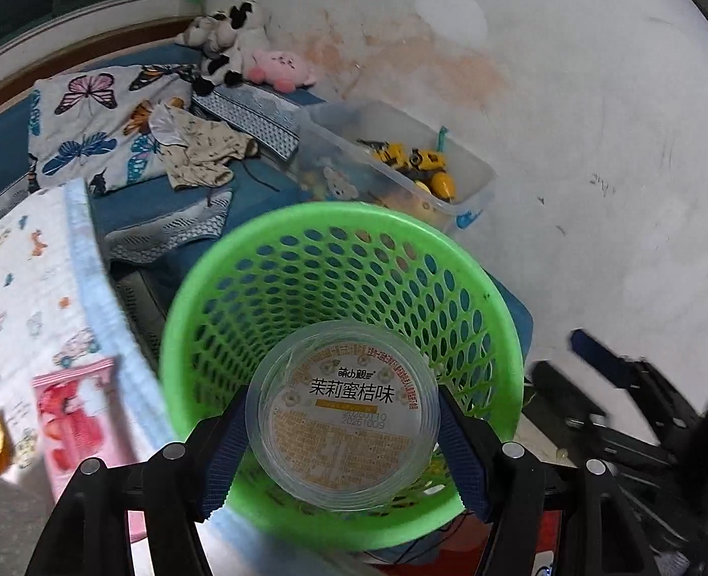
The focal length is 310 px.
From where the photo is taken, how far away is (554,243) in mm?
668

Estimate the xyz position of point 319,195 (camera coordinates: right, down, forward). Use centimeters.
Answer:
(-8.1, -22.5, 72.6)

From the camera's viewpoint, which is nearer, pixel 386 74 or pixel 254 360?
pixel 254 360

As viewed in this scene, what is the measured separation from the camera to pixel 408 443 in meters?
0.092

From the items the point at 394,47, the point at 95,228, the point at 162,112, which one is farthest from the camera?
the point at 162,112

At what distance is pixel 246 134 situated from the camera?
81.9 cm

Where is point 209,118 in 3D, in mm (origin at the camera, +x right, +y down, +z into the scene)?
(-482, -590, 864)

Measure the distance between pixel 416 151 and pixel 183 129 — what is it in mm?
673

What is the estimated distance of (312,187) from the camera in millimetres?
731

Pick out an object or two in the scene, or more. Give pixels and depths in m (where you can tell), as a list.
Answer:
- yellow printed lid (343, 417): 0.099 m
- pink packet (73, 417)
- printed bedsheet (0, 291)
- green mesh basket (292, 280)

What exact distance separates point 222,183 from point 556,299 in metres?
0.959

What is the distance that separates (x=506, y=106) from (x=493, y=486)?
2.548 ft

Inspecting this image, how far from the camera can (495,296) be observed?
9.76 inches

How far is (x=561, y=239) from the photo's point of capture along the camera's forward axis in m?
0.651

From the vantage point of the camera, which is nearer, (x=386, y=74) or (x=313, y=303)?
(x=313, y=303)

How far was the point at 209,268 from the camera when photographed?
8.39 inches

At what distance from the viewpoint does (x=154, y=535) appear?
36mm

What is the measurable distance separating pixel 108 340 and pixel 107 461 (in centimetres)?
9.9
